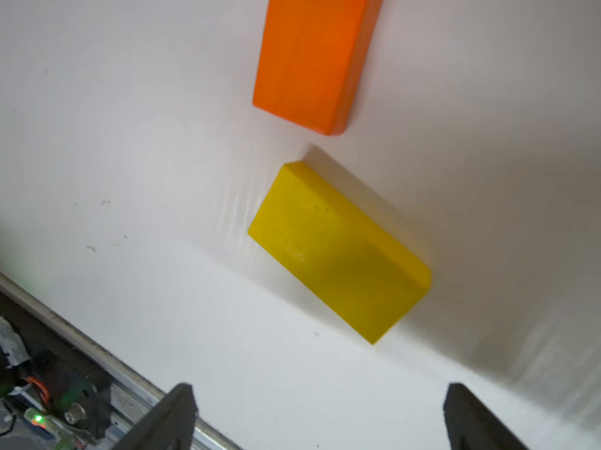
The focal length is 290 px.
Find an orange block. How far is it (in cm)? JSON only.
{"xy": [311, 55], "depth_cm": 8.5}
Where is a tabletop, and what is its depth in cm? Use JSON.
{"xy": [122, 163], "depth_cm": 13.3}
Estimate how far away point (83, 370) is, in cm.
19.3
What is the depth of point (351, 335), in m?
0.12
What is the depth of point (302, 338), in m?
0.13
